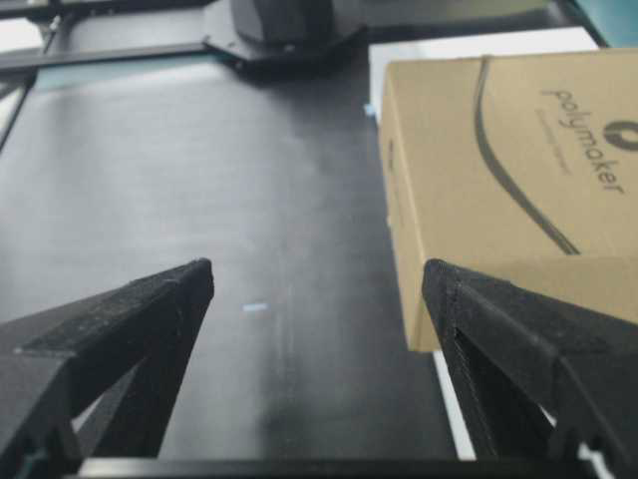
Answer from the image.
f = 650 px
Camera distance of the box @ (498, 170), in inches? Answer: Somewhere near 15.4 in.
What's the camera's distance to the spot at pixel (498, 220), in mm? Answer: 361 mm.
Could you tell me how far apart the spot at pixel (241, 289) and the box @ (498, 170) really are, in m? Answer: About 0.220 m apart.
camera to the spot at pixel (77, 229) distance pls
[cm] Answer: It's about 56.8 cm away.
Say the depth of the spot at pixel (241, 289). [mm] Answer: I'd estimate 509 mm.
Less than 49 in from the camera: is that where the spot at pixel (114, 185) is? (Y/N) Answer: Y
